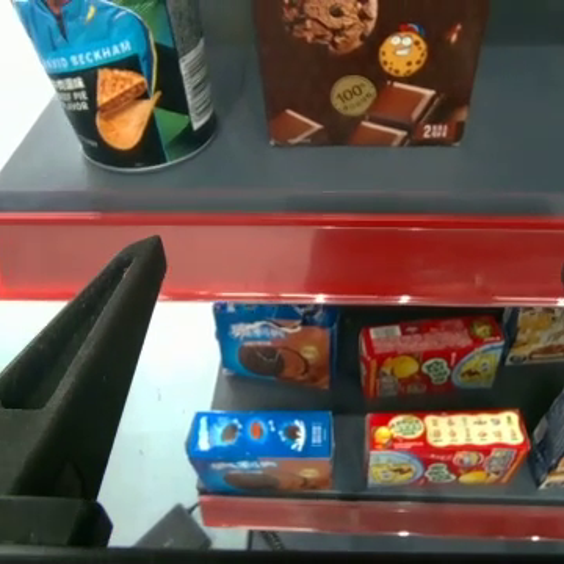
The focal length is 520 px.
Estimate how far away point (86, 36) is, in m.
0.182
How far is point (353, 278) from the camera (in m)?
0.215
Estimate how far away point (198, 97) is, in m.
0.216
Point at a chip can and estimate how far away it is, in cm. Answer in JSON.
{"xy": [119, 47], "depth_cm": 18.5}
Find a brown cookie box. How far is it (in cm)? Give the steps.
Position in the image: (303, 65)
Endpoints: (260, 72), (473, 72)
Apparent size = 473 - 260 = 213 px
Actual size ≈ 8.4 cm
Depth = focal length × actual size / apparent size = 520 × 8.4 / 213 = 20.5 cm
